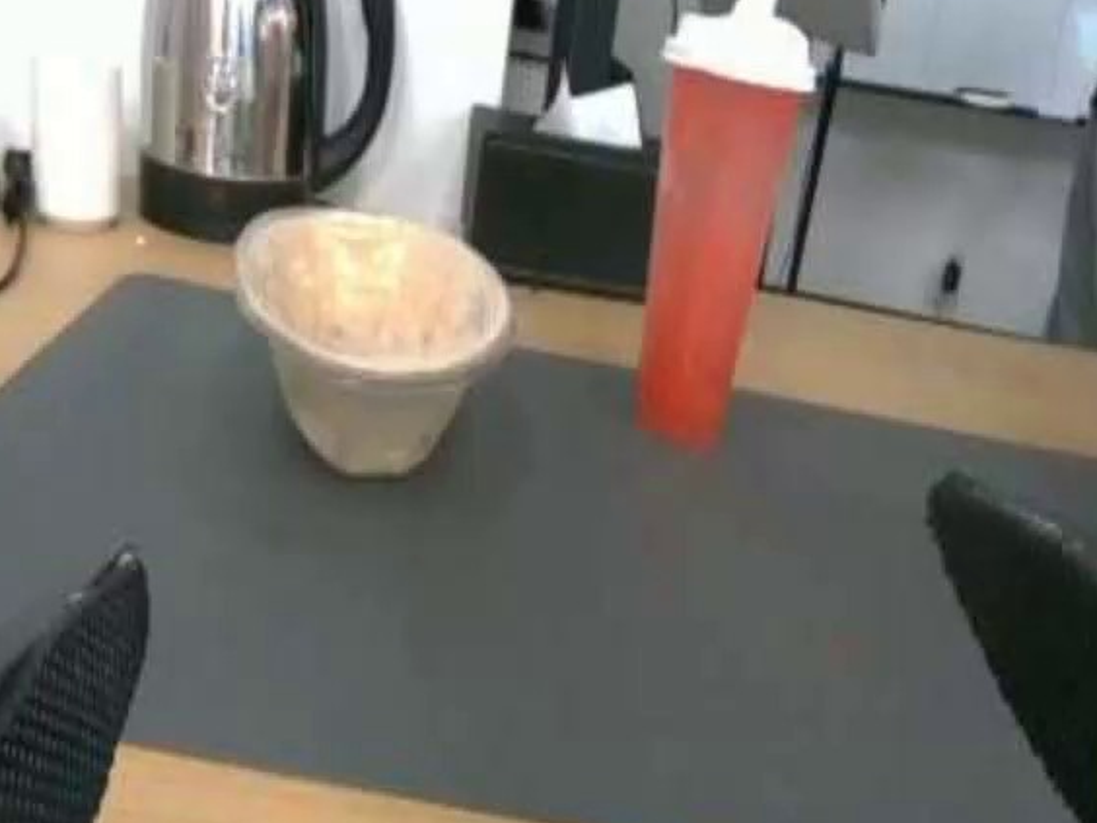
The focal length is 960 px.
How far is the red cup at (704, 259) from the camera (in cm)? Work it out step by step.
True span ≈ 6.3 cm
Edges: (653, 249), (759, 270)
Apparent span = sqrt((759 - 653)^2 + (270 - 249)^2) = 108 px
Depth = focal length * true span / apparent span = 960 * 6.3 / 108 = 56.0 cm
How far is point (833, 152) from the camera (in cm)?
306.4
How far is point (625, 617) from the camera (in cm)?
44.0
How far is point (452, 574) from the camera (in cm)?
44.9
